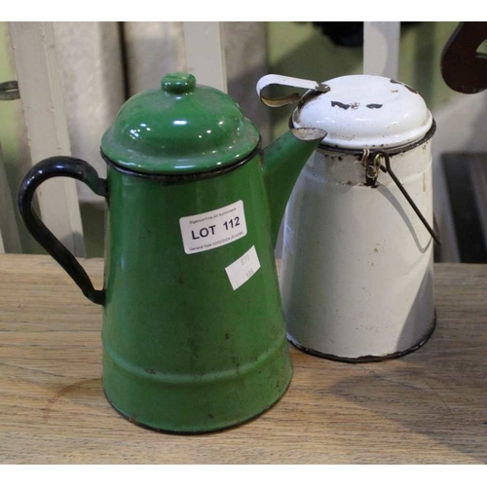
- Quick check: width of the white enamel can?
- Best guess: 10.7 cm.
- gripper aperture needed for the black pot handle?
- The black pot handle: about 5.9 cm.
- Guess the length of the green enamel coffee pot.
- Roughly 24.3 cm at its longest.
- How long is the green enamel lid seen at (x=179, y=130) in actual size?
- I'd guess 9.9 cm.
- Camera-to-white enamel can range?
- That's 83.4 cm.
